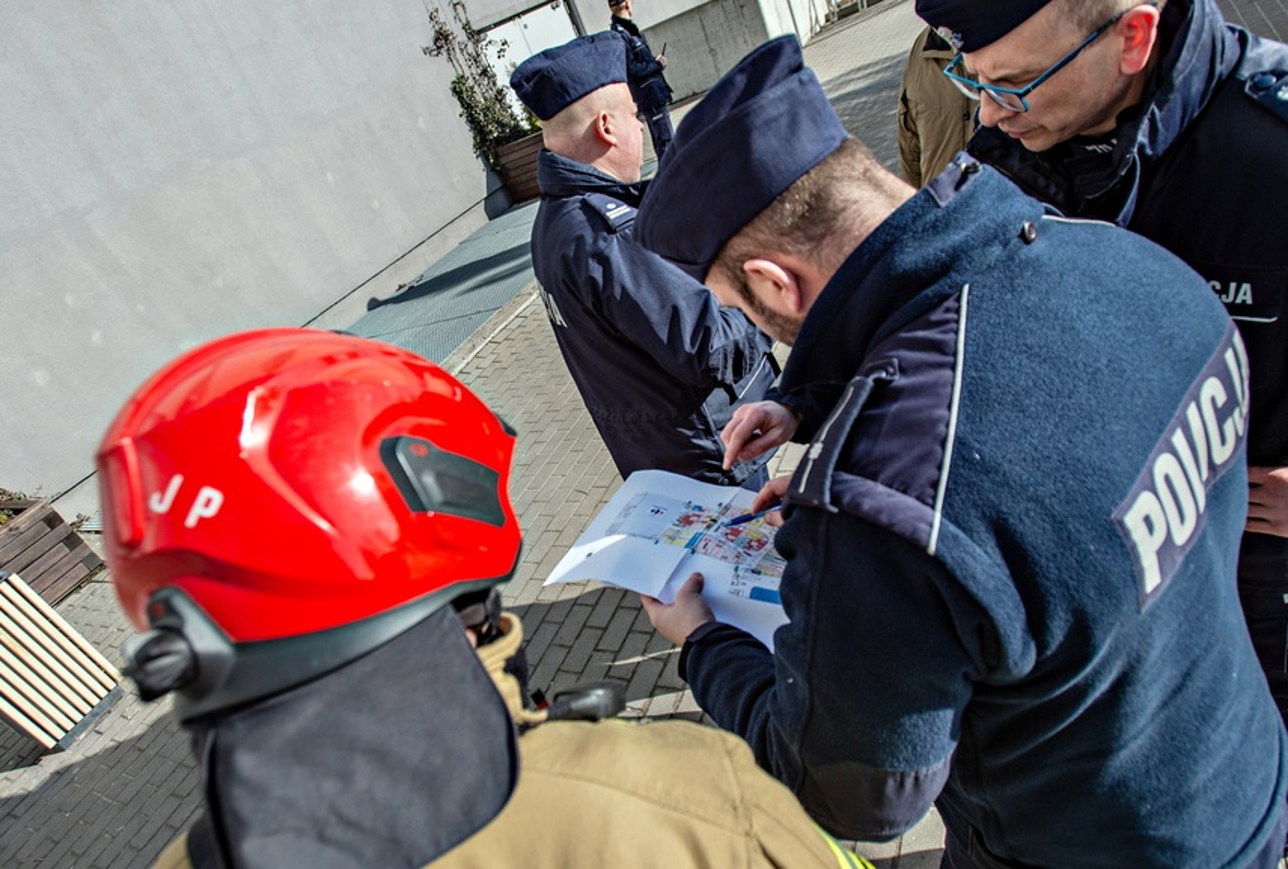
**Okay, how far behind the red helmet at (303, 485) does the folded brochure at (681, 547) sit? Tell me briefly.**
Looks like 49.3 centimetres.

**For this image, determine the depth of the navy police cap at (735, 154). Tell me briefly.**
Maybe 77.8 centimetres.

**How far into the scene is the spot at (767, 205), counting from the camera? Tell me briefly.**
Estimated at 78.1 centimetres.

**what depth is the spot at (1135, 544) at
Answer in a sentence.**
The depth is 66.4 centimetres.

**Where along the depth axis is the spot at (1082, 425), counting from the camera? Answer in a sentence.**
Its depth is about 65.5 centimetres.

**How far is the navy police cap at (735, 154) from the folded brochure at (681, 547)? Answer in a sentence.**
It's about 53.3 centimetres.

